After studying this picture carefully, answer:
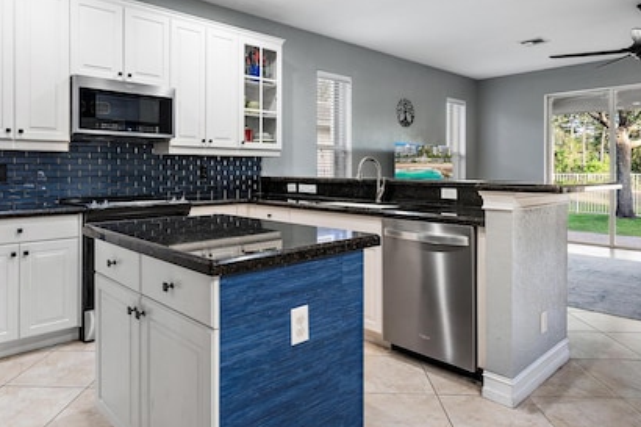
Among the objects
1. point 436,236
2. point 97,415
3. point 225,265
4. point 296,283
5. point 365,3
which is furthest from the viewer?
point 365,3

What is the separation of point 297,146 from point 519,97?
454 cm

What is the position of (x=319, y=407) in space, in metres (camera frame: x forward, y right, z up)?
(1.68, -0.01, -0.65)

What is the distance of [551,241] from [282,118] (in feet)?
9.96

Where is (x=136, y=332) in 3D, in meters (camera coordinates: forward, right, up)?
(1.75, -0.67, -0.42)

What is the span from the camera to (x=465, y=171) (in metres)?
8.45

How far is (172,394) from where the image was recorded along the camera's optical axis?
5.14ft

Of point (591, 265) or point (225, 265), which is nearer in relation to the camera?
point (225, 265)

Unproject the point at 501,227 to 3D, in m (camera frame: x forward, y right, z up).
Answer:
(2.46, 0.91, -0.06)

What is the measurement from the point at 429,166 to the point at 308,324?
523 centimetres

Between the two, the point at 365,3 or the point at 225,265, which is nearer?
the point at 225,265

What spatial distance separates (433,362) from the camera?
303 centimetres

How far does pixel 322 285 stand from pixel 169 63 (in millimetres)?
2870

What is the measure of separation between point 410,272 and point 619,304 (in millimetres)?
2457

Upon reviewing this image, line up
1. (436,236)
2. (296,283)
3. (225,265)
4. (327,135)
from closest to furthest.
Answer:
(225,265), (296,283), (436,236), (327,135)

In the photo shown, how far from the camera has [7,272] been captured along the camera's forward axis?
9.47 feet

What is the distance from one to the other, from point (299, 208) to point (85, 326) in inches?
66.6

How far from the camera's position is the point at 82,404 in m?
2.43

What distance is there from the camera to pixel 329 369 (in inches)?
67.0

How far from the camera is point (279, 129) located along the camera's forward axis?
4641 mm

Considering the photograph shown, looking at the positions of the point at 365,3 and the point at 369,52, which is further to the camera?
the point at 369,52

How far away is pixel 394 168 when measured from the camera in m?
6.65

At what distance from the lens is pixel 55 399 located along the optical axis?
2471 millimetres
